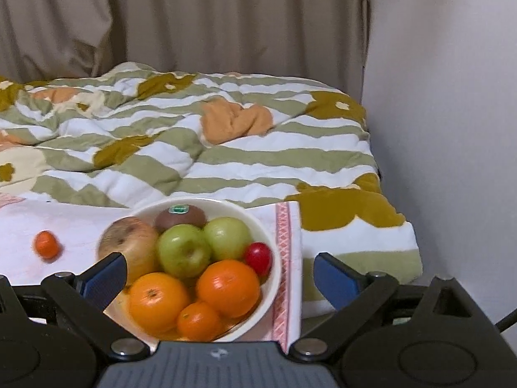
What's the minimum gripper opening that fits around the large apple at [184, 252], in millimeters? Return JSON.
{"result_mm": 49}

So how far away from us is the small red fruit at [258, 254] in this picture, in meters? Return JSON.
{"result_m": 0.302}

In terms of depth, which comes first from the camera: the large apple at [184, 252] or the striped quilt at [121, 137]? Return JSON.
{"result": "large apple"}

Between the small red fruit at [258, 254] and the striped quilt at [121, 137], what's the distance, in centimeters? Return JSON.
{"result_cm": 73.1}

